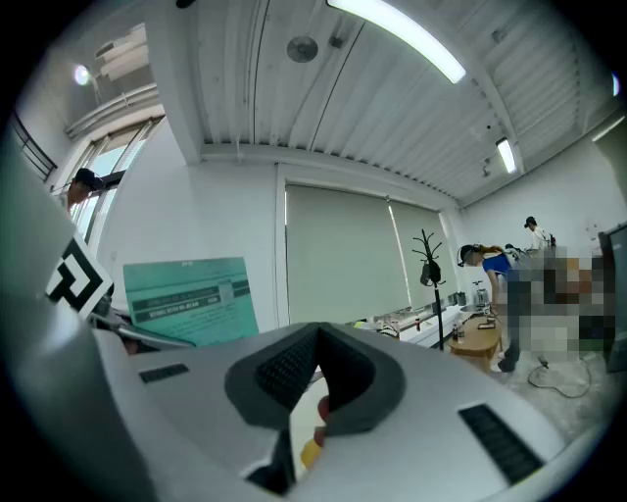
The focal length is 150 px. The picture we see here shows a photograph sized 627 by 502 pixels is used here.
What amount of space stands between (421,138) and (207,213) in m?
2.763

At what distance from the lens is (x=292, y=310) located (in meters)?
1.403

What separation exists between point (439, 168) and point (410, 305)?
2.373 meters

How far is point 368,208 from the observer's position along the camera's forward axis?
6.818ft

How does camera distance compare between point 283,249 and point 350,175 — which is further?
point 350,175

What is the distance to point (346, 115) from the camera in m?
1.256

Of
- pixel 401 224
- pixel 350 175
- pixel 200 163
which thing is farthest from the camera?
pixel 401 224

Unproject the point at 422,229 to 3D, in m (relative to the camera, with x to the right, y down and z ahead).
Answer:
(1.326, -0.283, 1.637)

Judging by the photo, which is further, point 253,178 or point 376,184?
point 376,184

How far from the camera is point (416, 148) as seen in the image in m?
1.631

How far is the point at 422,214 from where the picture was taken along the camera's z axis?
2528mm

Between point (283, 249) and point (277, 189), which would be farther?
point (277, 189)

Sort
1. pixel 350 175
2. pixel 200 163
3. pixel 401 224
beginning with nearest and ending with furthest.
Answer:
1. pixel 200 163
2. pixel 350 175
3. pixel 401 224

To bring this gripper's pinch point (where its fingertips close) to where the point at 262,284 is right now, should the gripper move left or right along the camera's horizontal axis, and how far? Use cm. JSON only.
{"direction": "left", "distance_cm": 49.1}

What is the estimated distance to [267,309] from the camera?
1.215m

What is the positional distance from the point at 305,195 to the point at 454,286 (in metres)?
3.261

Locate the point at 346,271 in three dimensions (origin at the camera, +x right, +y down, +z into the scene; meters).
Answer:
(0.329, 0.219, 1.688)

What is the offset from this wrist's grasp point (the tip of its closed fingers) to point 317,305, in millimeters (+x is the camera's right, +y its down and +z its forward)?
(7, 501, 1382)

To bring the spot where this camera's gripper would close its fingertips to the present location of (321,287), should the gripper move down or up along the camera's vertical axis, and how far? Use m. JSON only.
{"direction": "down", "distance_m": 0.326}

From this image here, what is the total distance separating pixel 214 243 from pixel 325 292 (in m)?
1.217

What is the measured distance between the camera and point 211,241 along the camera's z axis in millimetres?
1210

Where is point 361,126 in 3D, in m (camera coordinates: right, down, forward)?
(0.518, -1.475, 1.398)

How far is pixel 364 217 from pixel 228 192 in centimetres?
173.4

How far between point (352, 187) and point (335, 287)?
1397 millimetres

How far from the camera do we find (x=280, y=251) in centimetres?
136.3

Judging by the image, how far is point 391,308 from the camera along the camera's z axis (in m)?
1.745

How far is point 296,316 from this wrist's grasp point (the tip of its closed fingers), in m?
1.431
